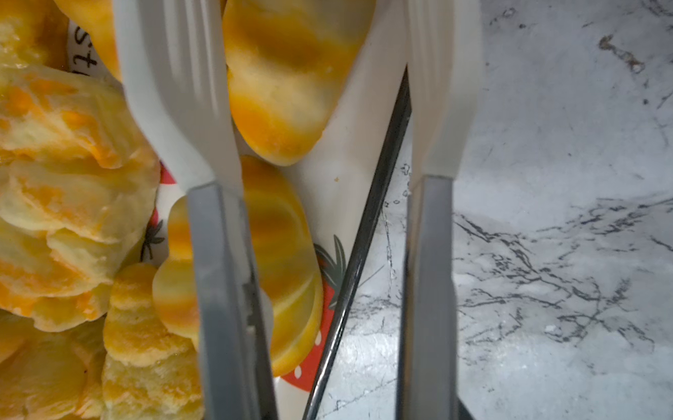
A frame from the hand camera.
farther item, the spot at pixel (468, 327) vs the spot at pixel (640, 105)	The spot at pixel (468, 327)
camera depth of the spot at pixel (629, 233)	14.0 centimeters
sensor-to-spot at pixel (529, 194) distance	14.4 centimeters
